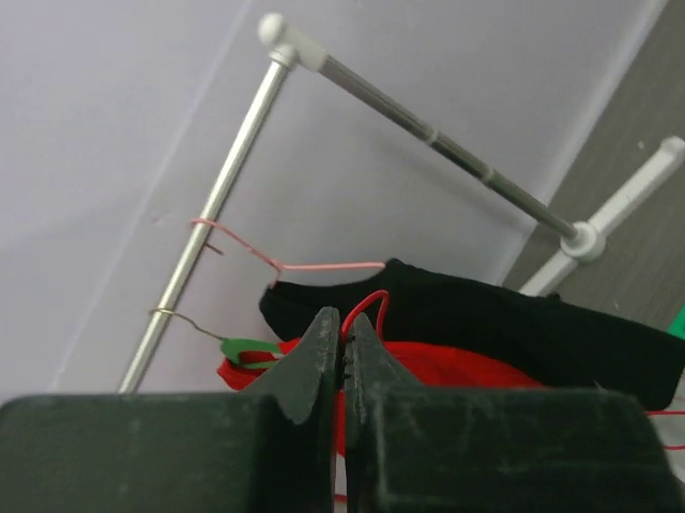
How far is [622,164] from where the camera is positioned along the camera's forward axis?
71.8cm

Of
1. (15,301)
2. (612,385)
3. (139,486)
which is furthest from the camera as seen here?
(15,301)

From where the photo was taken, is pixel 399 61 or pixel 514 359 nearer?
pixel 514 359

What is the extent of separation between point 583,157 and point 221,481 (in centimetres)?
88.5

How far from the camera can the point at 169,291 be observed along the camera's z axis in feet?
1.482

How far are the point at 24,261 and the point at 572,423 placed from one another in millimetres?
691

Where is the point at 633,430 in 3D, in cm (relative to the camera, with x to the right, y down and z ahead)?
(2.1, 1.3, 3.3)

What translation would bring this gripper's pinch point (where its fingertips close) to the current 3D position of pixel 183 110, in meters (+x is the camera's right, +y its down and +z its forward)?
(-0.204, -0.207, 0.449)

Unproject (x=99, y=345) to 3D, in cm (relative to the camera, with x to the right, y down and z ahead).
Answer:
(-33.9, 12.5, 64.4)

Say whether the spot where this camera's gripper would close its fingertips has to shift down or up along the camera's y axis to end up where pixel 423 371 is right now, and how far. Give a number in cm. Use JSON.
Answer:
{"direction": "down", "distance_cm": 8.3}

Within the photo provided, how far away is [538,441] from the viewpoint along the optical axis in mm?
32

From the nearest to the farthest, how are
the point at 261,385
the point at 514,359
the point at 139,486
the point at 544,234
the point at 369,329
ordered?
the point at 139,486 < the point at 261,385 < the point at 369,329 < the point at 514,359 < the point at 544,234

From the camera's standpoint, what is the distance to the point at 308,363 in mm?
96

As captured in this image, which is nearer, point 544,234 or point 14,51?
point 14,51

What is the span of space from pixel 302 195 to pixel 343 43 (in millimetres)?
218

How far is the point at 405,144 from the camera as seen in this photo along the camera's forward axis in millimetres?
716

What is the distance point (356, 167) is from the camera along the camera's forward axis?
700 millimetres

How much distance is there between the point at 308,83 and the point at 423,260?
34.1 cm

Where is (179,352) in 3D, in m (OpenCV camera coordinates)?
(-0.244, 0.143, 0.691)

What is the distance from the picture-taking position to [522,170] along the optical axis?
80.3 centimetres

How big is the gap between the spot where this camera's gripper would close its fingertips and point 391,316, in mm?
332

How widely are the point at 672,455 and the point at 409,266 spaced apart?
0.390 m

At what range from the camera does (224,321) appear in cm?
69.6

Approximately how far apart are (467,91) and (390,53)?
14.3 cm

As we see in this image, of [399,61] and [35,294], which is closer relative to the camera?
[35,294]

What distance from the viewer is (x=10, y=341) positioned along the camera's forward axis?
60.3 centimetres

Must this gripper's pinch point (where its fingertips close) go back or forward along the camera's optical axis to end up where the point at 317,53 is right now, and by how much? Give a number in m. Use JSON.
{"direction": "forward", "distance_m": 0.286}
